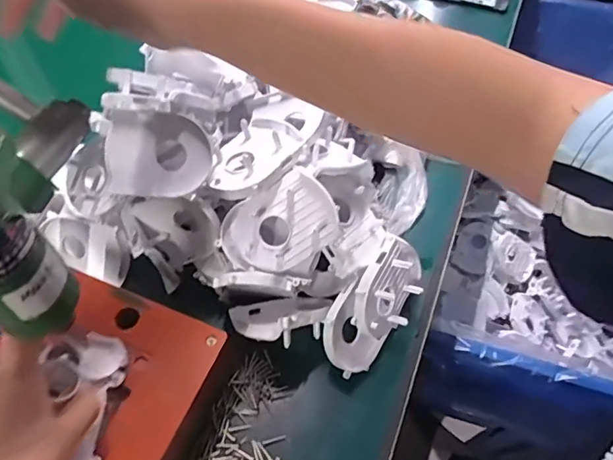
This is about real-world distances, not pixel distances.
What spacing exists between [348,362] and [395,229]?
15.6 cm

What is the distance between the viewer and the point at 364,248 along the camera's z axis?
0.424 metres

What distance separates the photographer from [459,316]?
74.9 cm

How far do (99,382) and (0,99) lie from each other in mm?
184

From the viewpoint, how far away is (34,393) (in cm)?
27.4

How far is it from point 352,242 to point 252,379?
142 mm

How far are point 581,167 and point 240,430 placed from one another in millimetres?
305

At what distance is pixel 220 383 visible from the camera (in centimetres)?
41.3

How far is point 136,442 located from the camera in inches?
13.16

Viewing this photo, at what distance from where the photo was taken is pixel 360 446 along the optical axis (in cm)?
40.4

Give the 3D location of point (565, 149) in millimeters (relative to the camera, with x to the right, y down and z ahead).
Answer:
(141, -44, 272)

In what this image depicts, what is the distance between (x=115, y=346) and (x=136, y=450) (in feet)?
0.231

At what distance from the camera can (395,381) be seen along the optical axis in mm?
428

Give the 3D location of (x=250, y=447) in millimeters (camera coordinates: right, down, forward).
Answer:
(-43, 169, 388)

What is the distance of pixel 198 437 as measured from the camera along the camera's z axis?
0.391 m

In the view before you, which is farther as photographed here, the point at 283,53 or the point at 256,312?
the point at 256,312

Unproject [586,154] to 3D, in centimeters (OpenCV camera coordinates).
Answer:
(14.8, -4.0, 26.4)

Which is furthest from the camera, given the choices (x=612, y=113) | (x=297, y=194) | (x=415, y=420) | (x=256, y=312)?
(x=415, y=420)

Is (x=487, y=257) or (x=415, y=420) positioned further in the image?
(x=487, y=257)

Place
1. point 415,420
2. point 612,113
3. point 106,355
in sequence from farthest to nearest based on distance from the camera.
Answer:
point 415,420
point 106,355
point 612,113

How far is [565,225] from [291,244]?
19.7 centimetres

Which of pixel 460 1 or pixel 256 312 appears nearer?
pixel 256 312

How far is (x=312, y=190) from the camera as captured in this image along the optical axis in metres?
0.390
